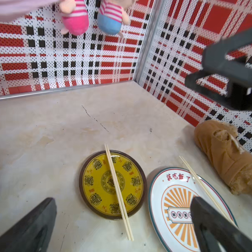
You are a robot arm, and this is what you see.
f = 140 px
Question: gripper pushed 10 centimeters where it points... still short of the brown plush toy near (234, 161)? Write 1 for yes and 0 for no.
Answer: 1

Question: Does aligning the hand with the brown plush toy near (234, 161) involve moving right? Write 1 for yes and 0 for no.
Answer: 1

